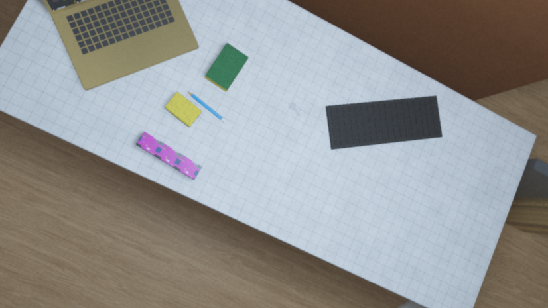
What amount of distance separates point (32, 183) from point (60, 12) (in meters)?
0.93

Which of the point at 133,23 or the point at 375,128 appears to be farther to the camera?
the point at 375,128

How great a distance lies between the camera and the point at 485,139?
1548 millimetres

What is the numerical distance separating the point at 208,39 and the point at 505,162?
39.33 inches

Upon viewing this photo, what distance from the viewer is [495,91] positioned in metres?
1.93

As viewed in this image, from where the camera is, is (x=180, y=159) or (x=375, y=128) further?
(x=375, y=128)

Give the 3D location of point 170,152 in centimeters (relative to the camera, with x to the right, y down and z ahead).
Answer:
(-27.6, -0.4, 131.4)

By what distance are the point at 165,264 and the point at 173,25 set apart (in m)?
1.09

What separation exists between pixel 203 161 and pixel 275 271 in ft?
3.12

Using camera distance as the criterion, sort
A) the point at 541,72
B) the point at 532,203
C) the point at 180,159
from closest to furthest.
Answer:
the point at 180,159, the point at 541,72, the point at 532,203

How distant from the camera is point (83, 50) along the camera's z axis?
130.8 centimetres

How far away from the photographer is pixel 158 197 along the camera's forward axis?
81.60 inches

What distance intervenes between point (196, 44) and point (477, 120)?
0.90 meters

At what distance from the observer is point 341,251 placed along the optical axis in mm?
1425

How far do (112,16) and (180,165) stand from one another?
1.466ft

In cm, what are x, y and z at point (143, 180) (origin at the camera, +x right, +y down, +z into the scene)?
(-54.9, 11.2, 206.6)

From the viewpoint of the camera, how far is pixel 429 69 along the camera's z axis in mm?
2008

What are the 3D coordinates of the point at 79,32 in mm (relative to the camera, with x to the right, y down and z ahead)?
(-519, -327, 1310)

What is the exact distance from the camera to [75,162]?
2.02 m

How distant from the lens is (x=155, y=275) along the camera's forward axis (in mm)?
2047

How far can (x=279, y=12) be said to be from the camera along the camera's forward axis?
1.44 m

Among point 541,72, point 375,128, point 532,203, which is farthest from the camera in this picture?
point 532,203
